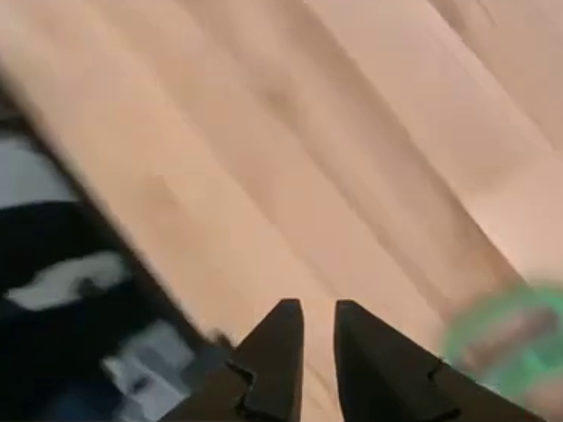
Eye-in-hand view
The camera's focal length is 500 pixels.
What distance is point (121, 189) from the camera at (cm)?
33.3
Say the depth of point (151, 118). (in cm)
30.6
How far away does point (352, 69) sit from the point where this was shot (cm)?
24.3
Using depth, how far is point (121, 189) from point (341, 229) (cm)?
15.6
